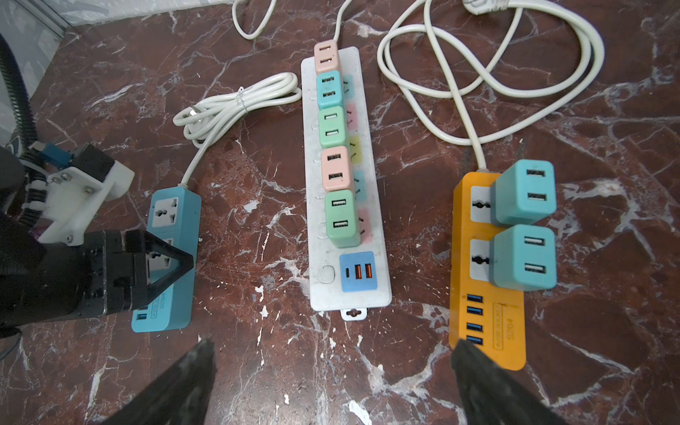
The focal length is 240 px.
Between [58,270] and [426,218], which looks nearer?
[58,270]

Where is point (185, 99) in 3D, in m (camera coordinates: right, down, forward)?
(-0.239, -0.176, 0.395)

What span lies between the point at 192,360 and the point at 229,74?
1.382 feet

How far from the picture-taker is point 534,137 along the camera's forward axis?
0.265 metres

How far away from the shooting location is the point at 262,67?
0.381 meters

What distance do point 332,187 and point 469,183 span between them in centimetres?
13.6

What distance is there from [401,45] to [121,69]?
1.680 feet

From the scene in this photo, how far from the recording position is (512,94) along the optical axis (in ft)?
0.902

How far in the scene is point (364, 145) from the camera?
270 mm

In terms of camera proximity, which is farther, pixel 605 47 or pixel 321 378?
pixel 605 47

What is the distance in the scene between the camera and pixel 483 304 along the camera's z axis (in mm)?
205

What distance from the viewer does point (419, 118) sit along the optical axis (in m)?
0.300

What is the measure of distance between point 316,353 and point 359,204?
15.1 cm

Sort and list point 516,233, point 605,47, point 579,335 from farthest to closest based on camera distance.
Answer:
1. point 605,47
2. point 579,335
3. point 516,233

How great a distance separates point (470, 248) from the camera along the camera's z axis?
0.219m

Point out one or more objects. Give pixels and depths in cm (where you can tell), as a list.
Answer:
- orange power strip (503, 330): 19.6 cm
- blue USB block (359, 272): 23.4 cm
- cables (239, 104)
- white power strip (328, 298): 23.3 cm
- table (258, 165): 33.0 cm

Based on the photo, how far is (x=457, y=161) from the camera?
10.84 inches

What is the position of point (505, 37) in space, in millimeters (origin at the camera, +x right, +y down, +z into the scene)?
(216, -203, 295)
